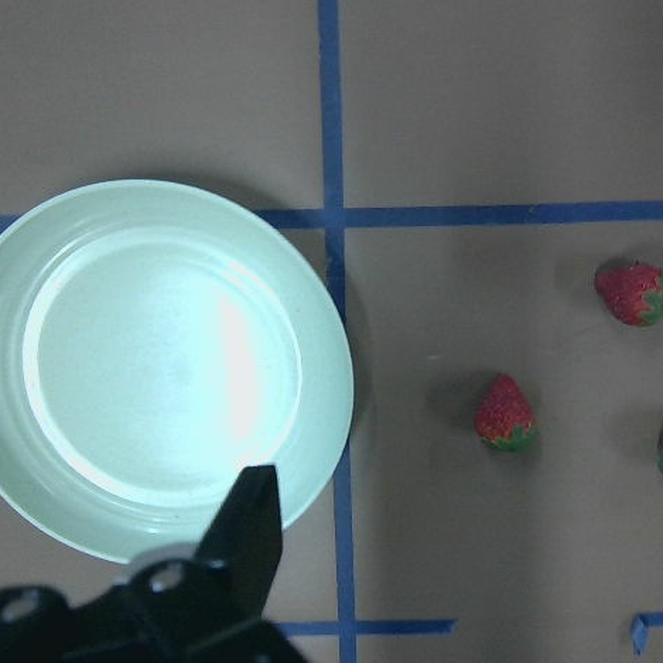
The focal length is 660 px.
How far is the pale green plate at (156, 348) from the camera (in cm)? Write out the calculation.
Real span ≈ 18.9 cm
Edge pixels: (157, 181), (157, 544)
Apparent span = 544 - 181 = 363 px
Depth = focal length · real span / apparent span = 660 · 18.9 / 363 = 34.4 cm
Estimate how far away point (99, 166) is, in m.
0.32
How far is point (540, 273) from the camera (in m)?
0.34
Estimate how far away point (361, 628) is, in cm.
38.3
